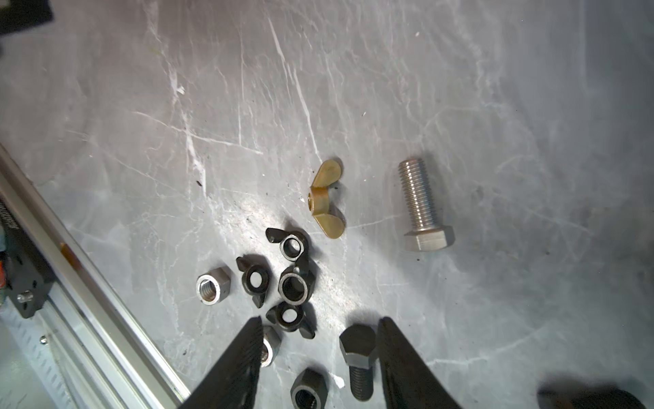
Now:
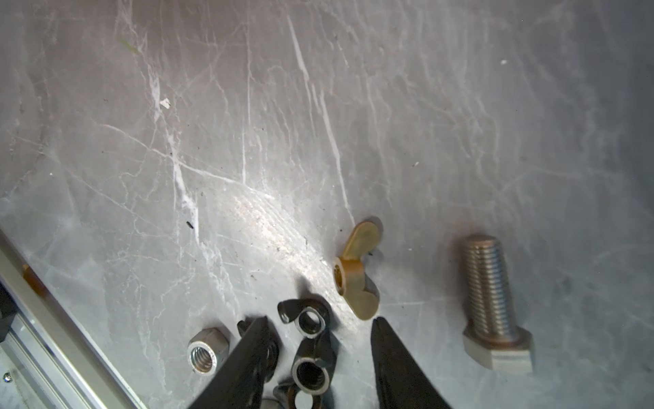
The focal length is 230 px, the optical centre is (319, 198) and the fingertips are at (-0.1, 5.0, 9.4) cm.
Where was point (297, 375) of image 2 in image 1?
[283, 290]
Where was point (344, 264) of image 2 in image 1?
[313, 191]
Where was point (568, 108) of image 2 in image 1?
[464, 61]
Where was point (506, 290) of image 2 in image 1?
[429, 193]
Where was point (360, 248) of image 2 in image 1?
[326, 180]
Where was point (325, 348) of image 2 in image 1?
[303, 264]
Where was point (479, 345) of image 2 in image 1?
[411, 235]
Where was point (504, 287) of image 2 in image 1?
[427, 190]
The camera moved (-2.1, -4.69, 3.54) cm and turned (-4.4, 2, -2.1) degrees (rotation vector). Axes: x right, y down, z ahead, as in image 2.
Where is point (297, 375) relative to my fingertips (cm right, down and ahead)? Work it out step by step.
In image 1: (283, 290)
Lens distortion: small
Corrected for the turn = (283, 290) rotated by (4.4, -2, 2.1) degrees = (273, 269)
Parallax in y = 269 − 375 = -106 px
Pixels from centre = 269 − 198 = 71 px
Depth = (focal length × move down − pixels from centre × move ahead) / parallax = (230 × (-4.69) − 71 × 3.54) / (-106) = (-1078.7 − 251.34) / (-106) = -1330.04 / (-106) = 12.5 cm
Right of the camera ≈ -1.2 cm
Down from the camera ≈ 9.0 cm
Offset = (right, down, depth) − fingertips = (-1.2, 9.0, 12.5) − (-0.1, 5.0, 9.4) = (-1.1, 4.0, 3.1) cm
Between the fingers? no
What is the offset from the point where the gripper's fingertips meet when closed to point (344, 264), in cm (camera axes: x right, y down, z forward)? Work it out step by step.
In image 1: (313, 191)
Lens distortion: small
Corrected for the turn = (313, 191) rotated by (4.4, -2, 2.1) degrees = (305, 173)
Parallax in y = 173 − 264 = -91 px
Pixels from centre = 173 − 198 = -25 px
Depth = (focal length × move down − pixels from centre × move ahead) / parallax = (230 × (-4.69) − (-25) × 3.54) / (-91) = (-1078.7 − (-88.5)) / (-91) = -990.2 / (-91) = 10.9 cm
Right of the camera ≈ 1.2 cm
Down from the camera ≈ 2.9 cm
Offset = (right, down, depth) − fingertips = (1.2, 2.9, 10.9) − (-0.1, 5.0, 9.4) = (1.3, -2.1, 1.5) cm
Between the fingers? no
